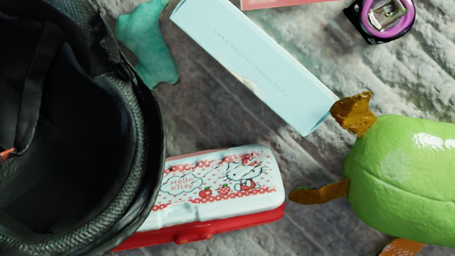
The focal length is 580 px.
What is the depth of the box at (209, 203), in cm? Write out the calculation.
Edge pixels: (113, 249), (283, 215)
Real size ≈ 17.2 cm
Apparent size = sqrt((283 - 113)^2 + (249 - 215)^2) = 173 px
Distance from the camera = focal length * real size / apparent size = 580 * 17.2 / 173 = 57.7 cm
